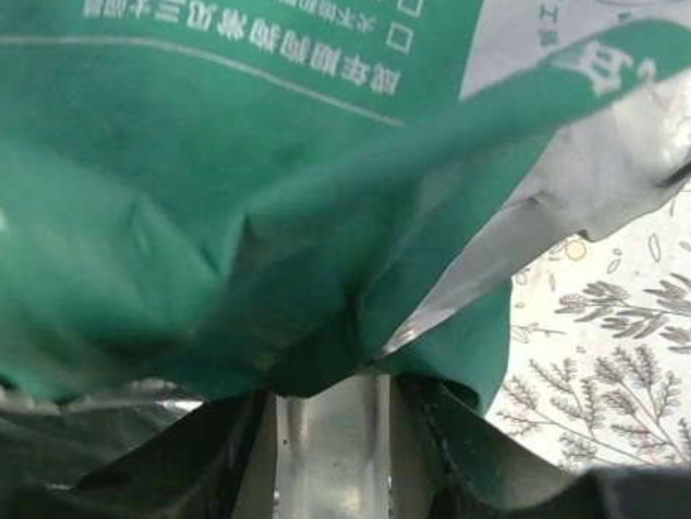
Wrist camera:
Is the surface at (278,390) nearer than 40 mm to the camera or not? no
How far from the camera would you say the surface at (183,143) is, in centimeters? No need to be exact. It's about 9 cm away.
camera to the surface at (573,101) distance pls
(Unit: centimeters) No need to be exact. It's 7 cm away.
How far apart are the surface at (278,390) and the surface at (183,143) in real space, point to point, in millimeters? approx 41 mm
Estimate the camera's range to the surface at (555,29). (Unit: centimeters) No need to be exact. 10 cm, roughly.
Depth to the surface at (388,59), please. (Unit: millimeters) It's about 92 mm away.
